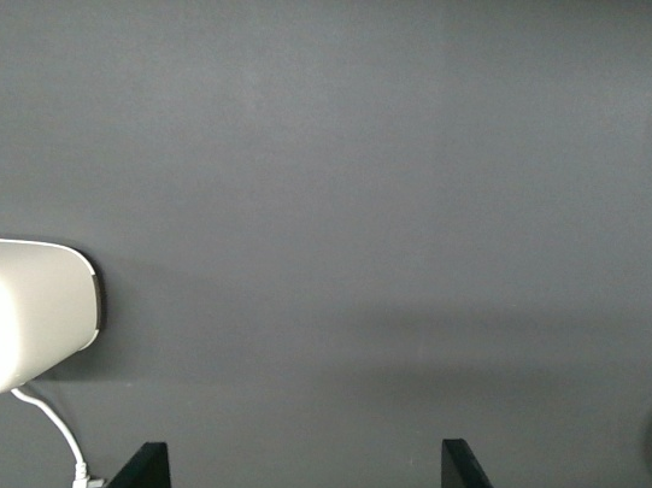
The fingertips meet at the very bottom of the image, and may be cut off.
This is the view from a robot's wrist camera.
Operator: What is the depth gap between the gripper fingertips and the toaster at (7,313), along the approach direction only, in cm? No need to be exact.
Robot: I'd say 27 cm.
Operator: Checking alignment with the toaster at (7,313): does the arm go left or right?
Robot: Left!
